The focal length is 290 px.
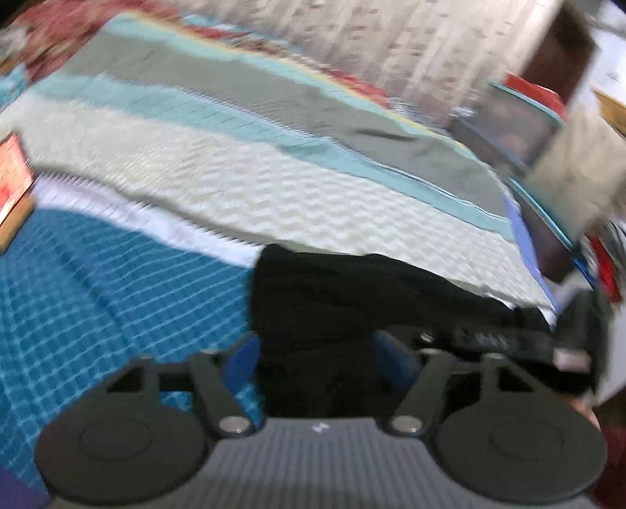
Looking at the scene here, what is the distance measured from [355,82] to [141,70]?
706 millimetres

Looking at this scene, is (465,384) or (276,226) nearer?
(465,384)

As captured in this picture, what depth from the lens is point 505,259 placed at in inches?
25.18

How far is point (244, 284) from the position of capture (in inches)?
10.65

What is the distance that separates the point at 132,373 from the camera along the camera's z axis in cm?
7.8

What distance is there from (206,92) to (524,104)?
1277 millimetres

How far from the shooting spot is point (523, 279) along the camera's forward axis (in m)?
0.606

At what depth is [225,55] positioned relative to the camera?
592 mm

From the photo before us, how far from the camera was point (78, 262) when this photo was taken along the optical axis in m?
0.192

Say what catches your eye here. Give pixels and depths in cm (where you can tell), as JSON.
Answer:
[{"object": "red box", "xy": [12, 176]}, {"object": "black pants", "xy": [352, 297]}, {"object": "cream textured blanket", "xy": [243, 188], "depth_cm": 38.8}, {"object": "blue checked sheet", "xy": [98, 282], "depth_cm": 19.4}]

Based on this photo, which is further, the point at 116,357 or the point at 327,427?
the point at 116,357

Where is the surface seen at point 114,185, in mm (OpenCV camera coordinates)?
(-237, -99, 265)

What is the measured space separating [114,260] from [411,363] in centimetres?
25.0

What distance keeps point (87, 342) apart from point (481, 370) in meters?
0.233

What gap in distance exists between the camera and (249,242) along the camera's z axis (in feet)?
1.046

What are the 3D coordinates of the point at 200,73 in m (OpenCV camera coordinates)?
(-0.280, -0.458, 0.523)

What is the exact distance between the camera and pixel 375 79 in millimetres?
1196
